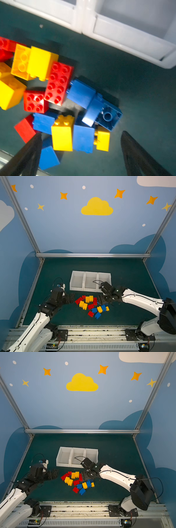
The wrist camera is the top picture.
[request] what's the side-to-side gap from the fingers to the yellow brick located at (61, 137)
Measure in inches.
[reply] Left 1in
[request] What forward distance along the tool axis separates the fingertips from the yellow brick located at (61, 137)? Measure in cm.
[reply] Roughly 4cm
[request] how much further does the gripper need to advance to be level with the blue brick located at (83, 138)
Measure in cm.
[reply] Roughly 4cm
